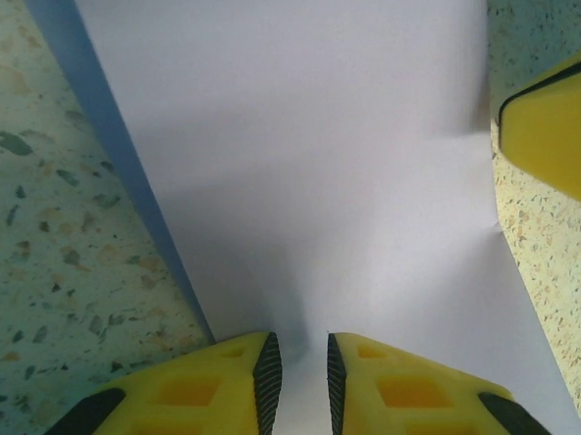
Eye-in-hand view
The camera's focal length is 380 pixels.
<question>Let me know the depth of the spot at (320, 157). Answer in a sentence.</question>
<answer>The camera is 9.3 cm from the spot at (320, 157).</answer>
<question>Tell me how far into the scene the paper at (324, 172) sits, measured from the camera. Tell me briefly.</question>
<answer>Approximately 9.4 cm.</answer>
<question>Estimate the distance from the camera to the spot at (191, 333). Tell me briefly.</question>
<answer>Approximately 8.4 cm.</answer>
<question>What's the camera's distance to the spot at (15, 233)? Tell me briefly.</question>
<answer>Close to 6.6 cm.</answer>
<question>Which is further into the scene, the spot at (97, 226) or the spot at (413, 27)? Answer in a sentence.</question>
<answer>I'd go with the spot at (413, 27).</answer>
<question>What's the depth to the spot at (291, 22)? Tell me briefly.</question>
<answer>About 8.4 cm from the camera.</answer>
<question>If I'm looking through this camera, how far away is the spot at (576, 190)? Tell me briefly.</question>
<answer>Close to 8.1 cm.</answer>
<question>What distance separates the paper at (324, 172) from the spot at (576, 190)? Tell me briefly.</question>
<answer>Close to 5.5 cm.</answer>
